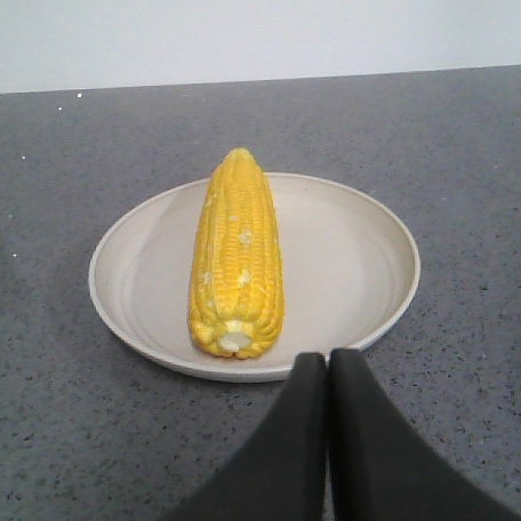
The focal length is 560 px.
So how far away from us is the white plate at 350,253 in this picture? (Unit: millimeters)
Roughly 376 millimeters.
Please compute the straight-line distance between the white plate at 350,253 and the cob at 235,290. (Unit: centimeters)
Roughly 11.1 centimeters.
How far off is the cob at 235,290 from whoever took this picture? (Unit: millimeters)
Roughly 286 millimeters.
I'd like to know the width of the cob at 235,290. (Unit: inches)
Roughly 1.9 inches.
